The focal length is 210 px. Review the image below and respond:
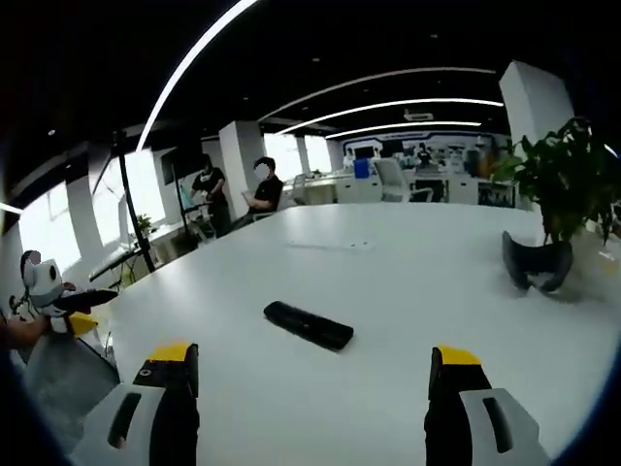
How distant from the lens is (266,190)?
224.2cm

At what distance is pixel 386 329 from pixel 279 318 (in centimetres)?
15.7

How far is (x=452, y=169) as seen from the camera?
2420 mm

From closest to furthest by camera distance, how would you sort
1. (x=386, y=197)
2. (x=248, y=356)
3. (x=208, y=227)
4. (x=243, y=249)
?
(x=248, y=356), (x=243, y=249), (x=386, y=197), (x=208, y=227)

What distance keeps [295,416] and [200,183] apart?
2830 millimetres

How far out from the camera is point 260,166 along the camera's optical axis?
7.364ft

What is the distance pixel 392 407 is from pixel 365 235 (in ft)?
1.634

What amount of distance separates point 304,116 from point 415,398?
5.471 metres

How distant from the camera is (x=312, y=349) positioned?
0.803 feet

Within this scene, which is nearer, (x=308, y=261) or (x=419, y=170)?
(x=308, y=261)

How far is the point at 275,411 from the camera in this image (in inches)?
6.47

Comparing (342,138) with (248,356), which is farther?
(342,138)

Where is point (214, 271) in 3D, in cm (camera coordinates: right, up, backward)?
(-28.0, -6.3, -55.0)

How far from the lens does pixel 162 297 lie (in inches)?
17.26

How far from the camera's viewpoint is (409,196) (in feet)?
5.950

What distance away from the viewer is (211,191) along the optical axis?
92.77 inches

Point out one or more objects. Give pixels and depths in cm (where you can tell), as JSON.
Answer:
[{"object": "plant", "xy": [555, 204]}, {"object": "remote", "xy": [309, 325], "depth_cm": 26.9}]

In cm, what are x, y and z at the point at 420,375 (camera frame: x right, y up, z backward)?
(11.9, -13.7, -17.0)
